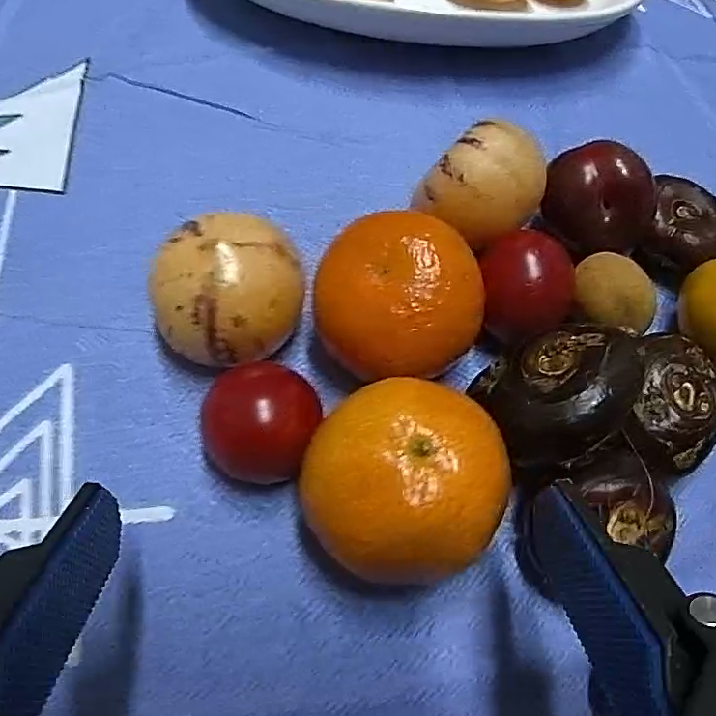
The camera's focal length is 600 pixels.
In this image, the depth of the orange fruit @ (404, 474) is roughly 117 millimetres.
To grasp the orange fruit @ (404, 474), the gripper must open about 45 millimetres.
